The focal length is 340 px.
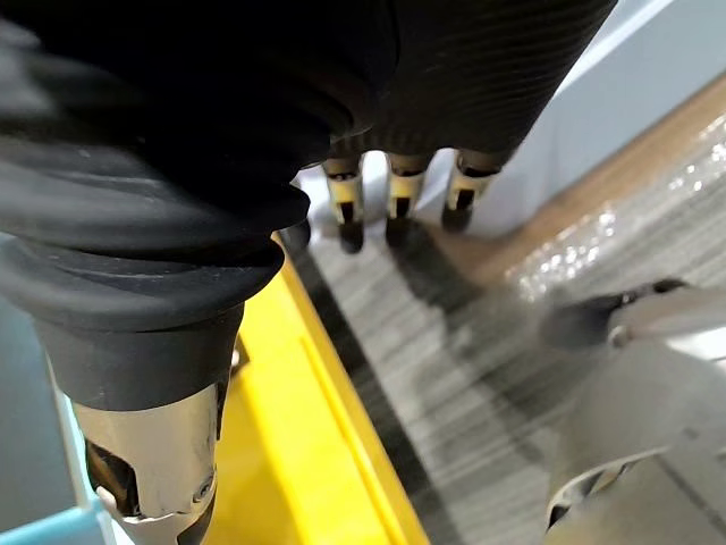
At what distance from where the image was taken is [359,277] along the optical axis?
66.9cm

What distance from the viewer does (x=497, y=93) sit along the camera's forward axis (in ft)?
0.26

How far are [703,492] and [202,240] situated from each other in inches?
7.61

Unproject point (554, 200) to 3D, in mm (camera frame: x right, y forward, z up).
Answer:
(310, 529, 135)

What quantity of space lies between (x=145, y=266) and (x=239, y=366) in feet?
1.70

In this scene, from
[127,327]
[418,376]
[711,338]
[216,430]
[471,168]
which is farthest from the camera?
[418,376]

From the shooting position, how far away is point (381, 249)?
649 mm

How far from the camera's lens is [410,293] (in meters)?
0.62

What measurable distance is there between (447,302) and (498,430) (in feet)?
0.72

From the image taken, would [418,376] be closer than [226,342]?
No

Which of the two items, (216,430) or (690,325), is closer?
(216,430)

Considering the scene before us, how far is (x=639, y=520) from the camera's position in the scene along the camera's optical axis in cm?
14.1

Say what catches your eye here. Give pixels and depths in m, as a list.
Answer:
- grey carpet floor (477, 374): 0.568 m

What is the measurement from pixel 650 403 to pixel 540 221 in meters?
0.43

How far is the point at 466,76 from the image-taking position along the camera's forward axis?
0.241ft

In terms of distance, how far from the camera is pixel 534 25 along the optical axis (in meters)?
0.06

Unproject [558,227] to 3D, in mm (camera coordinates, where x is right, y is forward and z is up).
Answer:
(318, 532, 93)

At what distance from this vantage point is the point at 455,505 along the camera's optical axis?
0.57 m
